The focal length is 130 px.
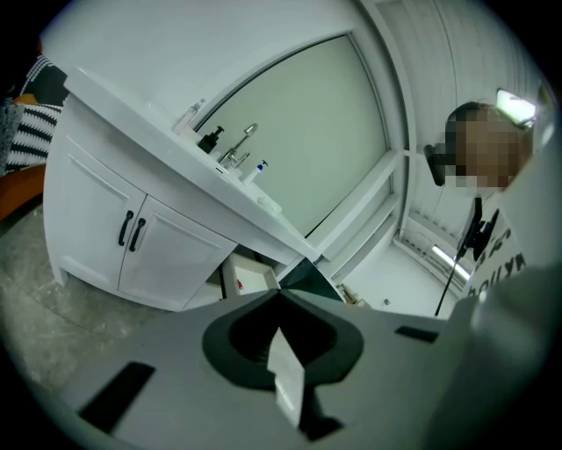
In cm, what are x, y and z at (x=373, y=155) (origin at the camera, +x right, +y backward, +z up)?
(120.1, -138.3, 89.4)

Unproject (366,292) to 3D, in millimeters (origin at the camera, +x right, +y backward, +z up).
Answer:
(2468, -3152, -1948)

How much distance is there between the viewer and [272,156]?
92.0 cm

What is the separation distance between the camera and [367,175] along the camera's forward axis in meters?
1.488

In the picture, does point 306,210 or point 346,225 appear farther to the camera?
point 346,225

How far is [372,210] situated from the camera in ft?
6.609

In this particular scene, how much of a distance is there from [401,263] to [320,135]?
13.737 feet

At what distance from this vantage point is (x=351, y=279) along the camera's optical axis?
9.699ft

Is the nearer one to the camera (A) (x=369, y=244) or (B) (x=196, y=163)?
(B) (x=196, y=163)

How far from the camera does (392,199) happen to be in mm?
2020

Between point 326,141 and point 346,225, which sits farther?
point 346,225

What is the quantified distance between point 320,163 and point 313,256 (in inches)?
36.17

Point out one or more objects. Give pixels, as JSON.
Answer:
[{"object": "cabinet", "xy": [105, 219]}]

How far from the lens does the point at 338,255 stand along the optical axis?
219.7 centimetres

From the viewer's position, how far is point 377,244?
8.414ft

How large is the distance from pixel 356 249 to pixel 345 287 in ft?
4.243

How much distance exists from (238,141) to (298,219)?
3.002 feet

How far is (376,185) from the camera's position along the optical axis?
4.684 feet
